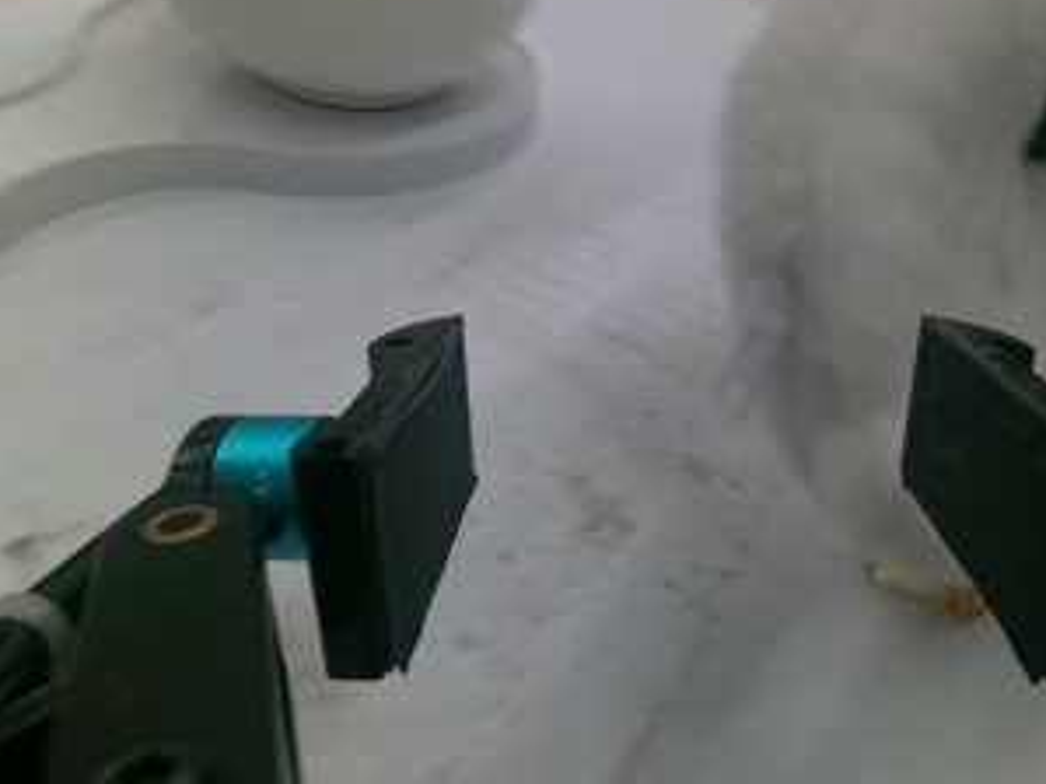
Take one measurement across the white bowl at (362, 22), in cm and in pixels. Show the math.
Real size: about 10.4 cm
Opposite edges: (190, 26), (516, 26)
Size in the image = 516 - 190 = 326 px
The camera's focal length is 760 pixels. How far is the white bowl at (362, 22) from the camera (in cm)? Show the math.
Depth = focal length * real size / size in the image = 760 * 10.4 / 326 = 24.2 cm
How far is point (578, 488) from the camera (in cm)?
18.8
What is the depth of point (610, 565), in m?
0.174
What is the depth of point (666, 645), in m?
0.162
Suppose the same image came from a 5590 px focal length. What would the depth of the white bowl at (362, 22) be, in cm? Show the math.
Depth = focal length * real size / size in the image = 5590 * 10.4 / 326 = 178.3 cm
